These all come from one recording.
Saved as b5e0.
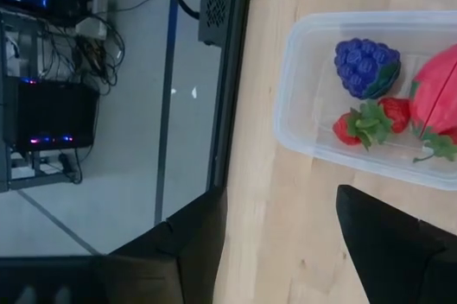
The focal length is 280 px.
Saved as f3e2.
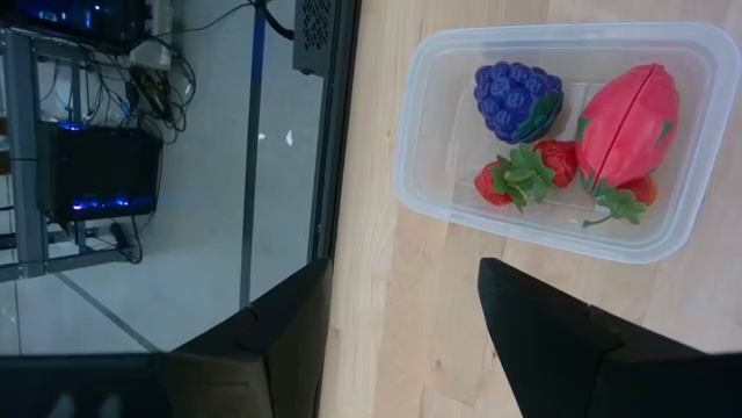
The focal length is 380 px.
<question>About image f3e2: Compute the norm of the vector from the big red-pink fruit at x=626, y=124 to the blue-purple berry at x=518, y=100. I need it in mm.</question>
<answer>58 millimetres or so.</answer>
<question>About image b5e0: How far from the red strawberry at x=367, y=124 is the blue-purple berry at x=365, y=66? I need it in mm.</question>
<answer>48 millimetres or so.</answer>
